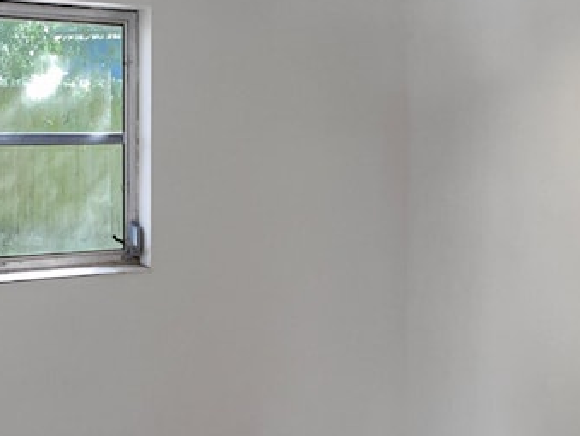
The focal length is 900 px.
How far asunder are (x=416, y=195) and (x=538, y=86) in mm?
746

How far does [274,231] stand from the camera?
3.56 m

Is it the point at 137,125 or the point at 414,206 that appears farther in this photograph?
the point at 414,206

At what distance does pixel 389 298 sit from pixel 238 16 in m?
1.37

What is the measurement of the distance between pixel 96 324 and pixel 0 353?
1.16 feet

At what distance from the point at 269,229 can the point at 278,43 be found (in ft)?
2.39

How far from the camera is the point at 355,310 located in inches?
150

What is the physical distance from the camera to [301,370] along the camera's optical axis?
366 centimetres

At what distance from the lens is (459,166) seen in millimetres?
3727

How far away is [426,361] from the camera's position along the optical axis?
12.8 ft

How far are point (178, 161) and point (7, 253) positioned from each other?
2.31 feet

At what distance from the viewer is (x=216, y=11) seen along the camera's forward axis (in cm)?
335

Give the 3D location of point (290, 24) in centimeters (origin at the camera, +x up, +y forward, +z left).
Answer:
(76, 354, 0)

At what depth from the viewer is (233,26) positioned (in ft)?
11.1

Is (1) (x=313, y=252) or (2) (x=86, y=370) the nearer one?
(2) (x=86, y=370)

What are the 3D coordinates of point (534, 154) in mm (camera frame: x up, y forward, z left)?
(235, 3429, -904)

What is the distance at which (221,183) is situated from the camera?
3401 mm

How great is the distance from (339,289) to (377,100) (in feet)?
2.67

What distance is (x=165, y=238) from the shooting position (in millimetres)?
3284

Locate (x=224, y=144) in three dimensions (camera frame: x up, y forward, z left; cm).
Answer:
(28, 340, 25)

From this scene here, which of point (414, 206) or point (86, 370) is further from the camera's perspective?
point (414, 206)
